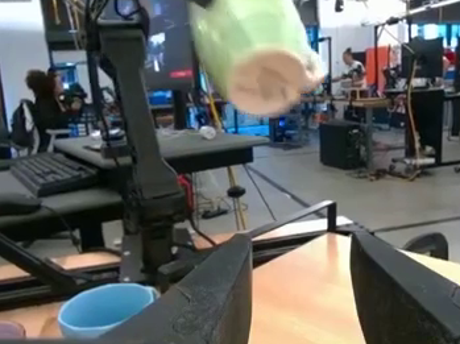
Query: Forward distance along the approach axis, fingertips to the green mug near (x=258, y=58) (centimetres)?
Result: 21.9
Query: In your own frame, how far and which ways do you need to move to touch the blue mug near (x=100, y=309) (centimetres)? Use signs: + is left and up and forward.
Result: [18.6, -23.5, 27.5]
Query: gripper has to go right for the green mug near (x=258, y=58)? Yes or no?
Result: No.
